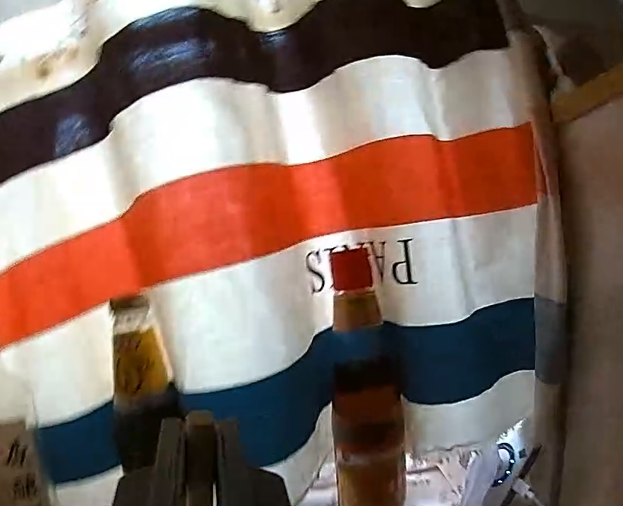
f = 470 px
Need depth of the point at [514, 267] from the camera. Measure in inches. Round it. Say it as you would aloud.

fourteen inches

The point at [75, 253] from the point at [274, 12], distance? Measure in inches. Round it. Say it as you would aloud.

eleven inches

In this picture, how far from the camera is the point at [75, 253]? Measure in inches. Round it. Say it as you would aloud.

thirteen inches

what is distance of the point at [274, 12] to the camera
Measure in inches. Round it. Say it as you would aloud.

fifteen inches

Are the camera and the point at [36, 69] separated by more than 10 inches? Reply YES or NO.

YES

